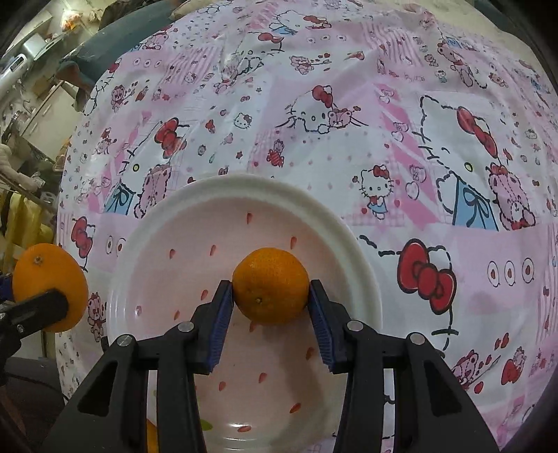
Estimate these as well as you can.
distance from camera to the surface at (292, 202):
133 millimetres.
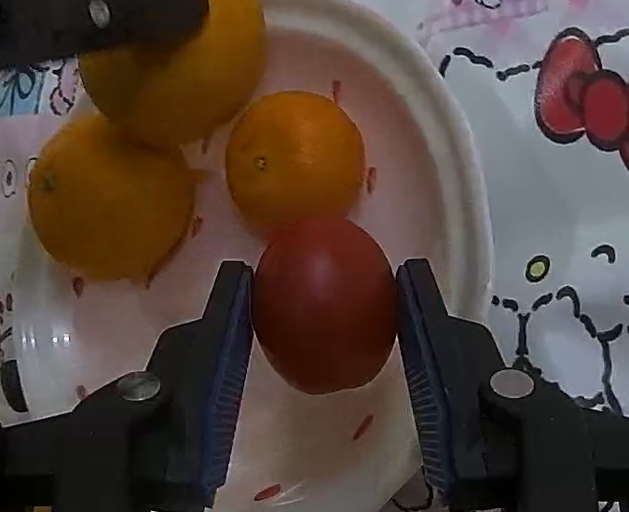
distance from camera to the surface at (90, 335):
228 millimetres.
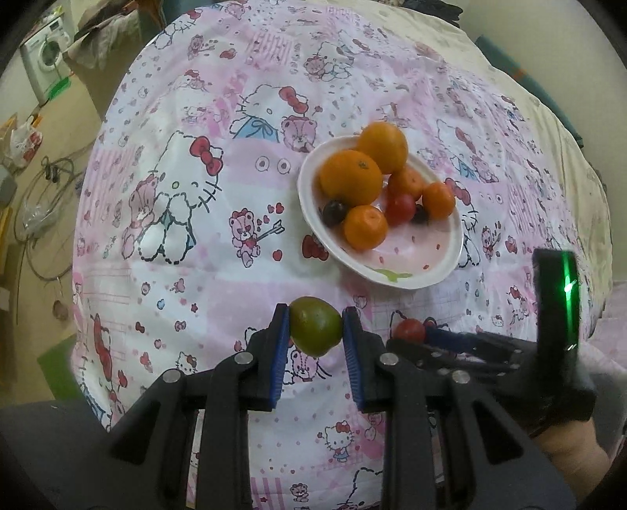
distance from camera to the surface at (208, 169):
206 millimetres.
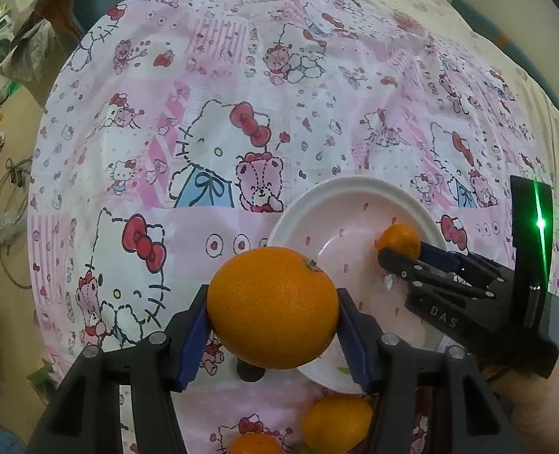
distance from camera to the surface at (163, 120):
214 millimetres.
